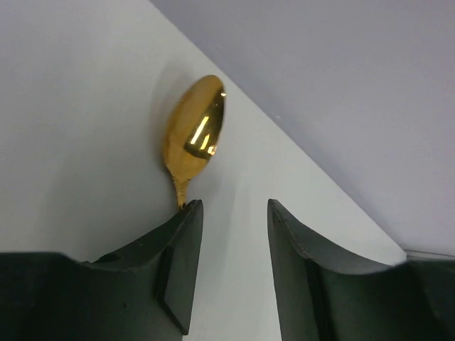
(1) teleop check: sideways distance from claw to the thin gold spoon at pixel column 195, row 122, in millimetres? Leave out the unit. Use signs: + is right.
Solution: -18
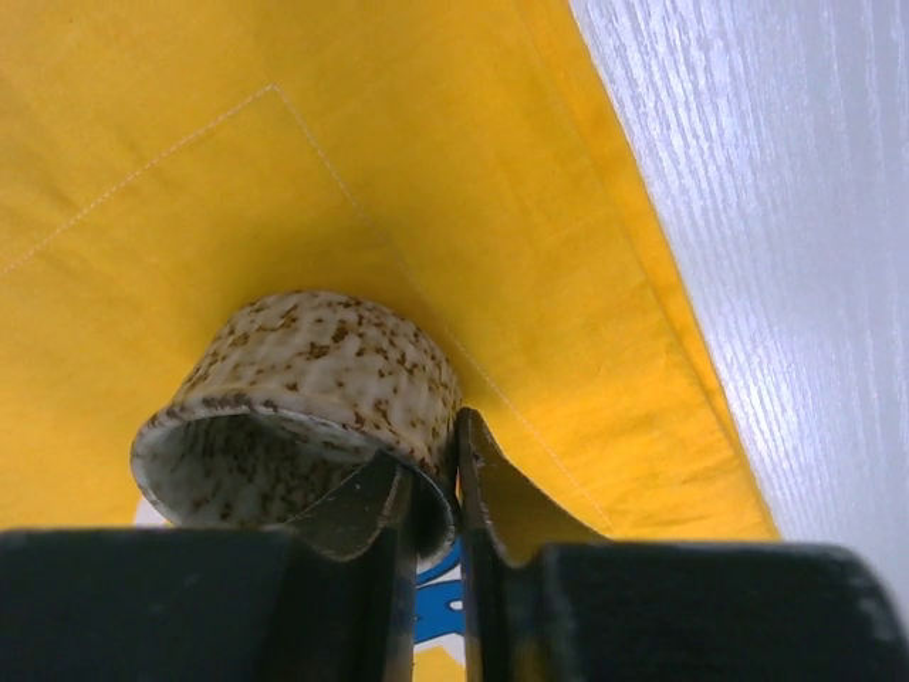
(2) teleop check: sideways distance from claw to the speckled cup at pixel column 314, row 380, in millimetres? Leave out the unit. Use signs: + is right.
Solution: -23
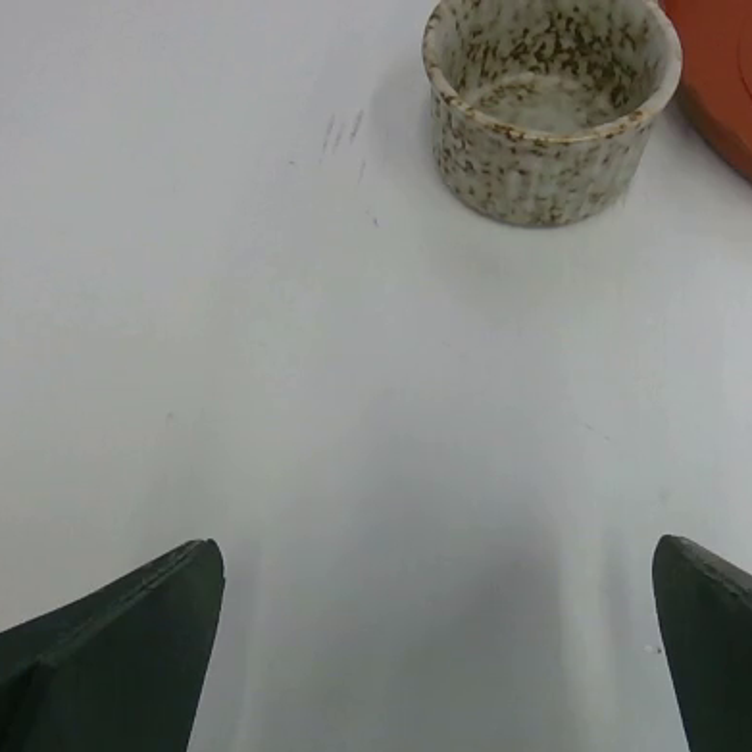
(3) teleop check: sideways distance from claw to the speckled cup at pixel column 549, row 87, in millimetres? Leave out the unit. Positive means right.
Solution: +37
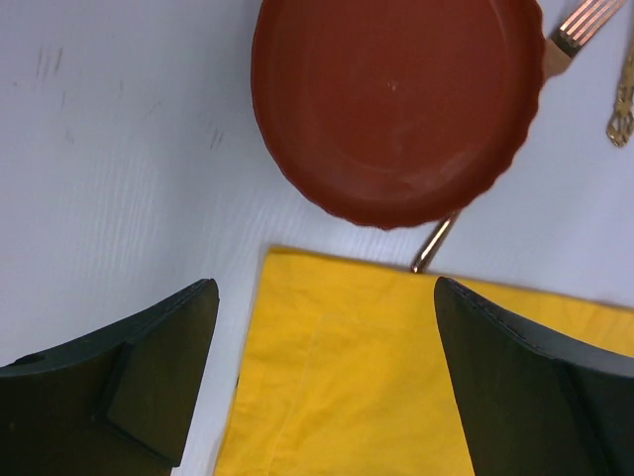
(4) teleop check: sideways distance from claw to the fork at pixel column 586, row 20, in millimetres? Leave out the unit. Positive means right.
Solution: +167
